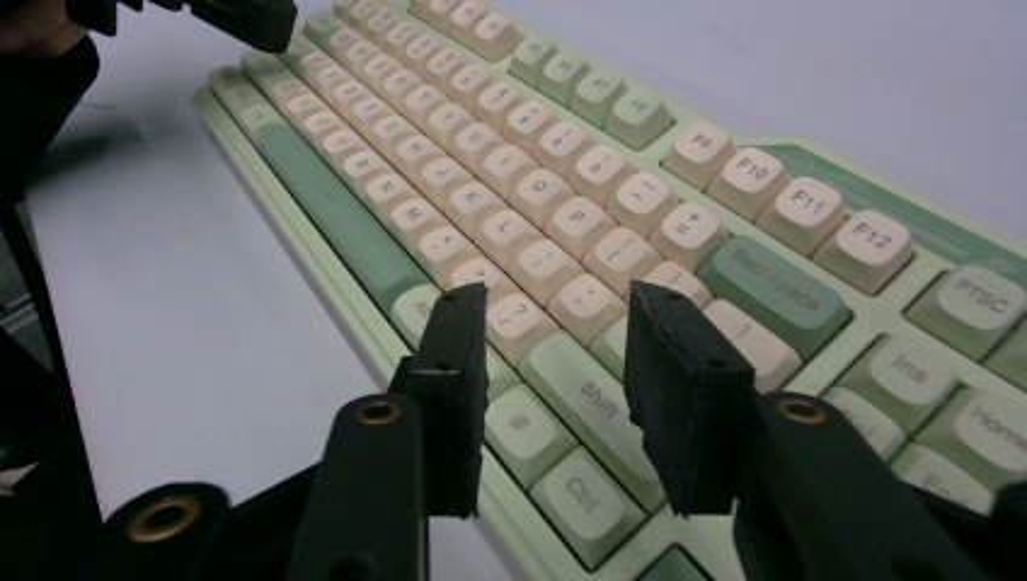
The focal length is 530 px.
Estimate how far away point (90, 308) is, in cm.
22.1
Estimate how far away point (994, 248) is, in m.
0.140
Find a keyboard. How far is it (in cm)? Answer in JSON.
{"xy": [454, 158], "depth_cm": 20.2}
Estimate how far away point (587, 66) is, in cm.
20.1
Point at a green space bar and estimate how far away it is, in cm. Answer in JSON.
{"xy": [386, 272], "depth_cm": 17.0}
